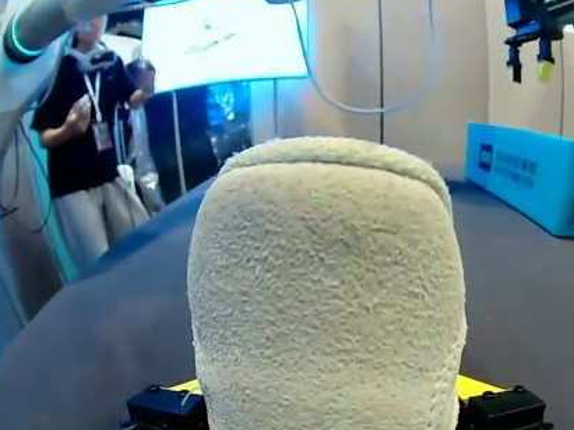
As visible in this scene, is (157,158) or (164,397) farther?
(157,158)

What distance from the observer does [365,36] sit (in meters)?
1.608

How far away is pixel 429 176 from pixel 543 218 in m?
0.420

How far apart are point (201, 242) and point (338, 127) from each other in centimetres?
191.8

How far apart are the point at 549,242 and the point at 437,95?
1595 millimetres

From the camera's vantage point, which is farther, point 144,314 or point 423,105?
point 423,105

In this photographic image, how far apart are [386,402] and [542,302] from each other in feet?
0.763

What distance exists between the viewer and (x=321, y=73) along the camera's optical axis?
178.8cm

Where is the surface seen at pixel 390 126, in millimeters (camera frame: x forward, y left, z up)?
(1735, -628, 584)

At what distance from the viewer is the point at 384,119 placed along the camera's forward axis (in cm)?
173.5

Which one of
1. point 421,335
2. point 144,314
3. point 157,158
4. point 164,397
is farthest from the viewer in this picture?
point 157,158

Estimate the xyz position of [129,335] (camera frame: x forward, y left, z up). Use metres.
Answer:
(0.196, 0.130, -0.088)

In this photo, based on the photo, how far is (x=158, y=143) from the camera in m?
1.964

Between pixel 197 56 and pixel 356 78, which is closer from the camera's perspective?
pixel 197 56

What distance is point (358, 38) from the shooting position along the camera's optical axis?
1.629 metres

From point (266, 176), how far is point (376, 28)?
1998 mm

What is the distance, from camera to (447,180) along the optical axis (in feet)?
1.924

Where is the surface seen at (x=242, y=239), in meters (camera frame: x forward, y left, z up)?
(0.058, 0.009, -0.005)

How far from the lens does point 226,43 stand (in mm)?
1565

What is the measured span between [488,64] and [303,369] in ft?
6.549

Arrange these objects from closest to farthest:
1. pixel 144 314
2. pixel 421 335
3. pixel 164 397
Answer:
pixel 421 335, pixel 164 397, pixel 144 314

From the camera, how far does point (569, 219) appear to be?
267 mm

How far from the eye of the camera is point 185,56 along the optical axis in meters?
1.545
